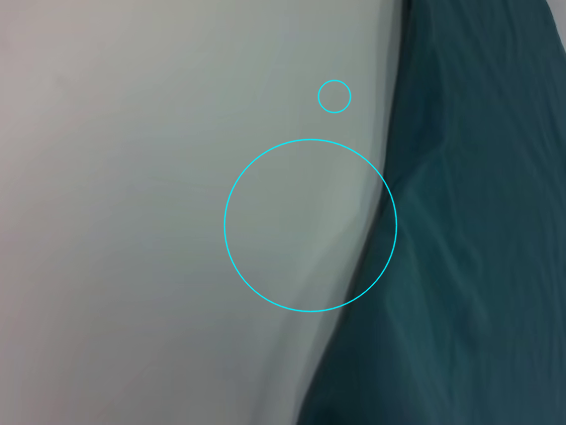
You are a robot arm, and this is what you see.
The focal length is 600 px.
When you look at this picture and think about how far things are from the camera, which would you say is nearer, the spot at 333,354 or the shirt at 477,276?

spot at 333,354

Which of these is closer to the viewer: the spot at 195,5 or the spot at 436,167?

spot at 195,5

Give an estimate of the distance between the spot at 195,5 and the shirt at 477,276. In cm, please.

21.2

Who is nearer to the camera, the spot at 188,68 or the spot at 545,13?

spot at 188,68

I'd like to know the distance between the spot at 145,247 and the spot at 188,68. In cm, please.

5.9

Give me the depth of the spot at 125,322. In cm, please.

14.4

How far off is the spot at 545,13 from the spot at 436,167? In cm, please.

42.8

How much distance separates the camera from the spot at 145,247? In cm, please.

15.4

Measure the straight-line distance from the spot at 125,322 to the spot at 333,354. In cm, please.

9.0

